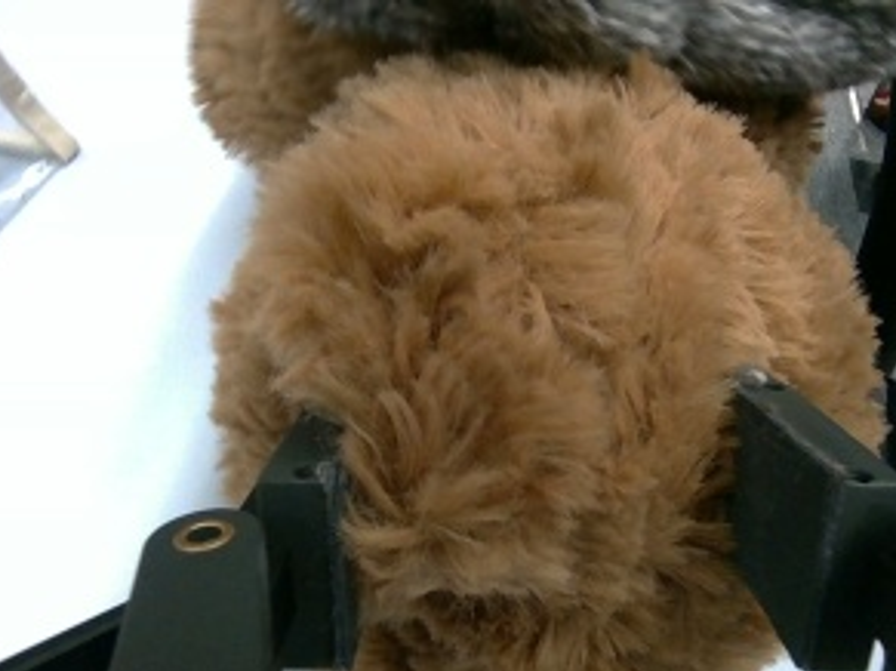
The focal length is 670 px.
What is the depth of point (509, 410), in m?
0.078
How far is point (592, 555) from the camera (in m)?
0.081
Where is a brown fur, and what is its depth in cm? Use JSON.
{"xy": [531, 309], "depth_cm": 8.0}
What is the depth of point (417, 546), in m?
0.078
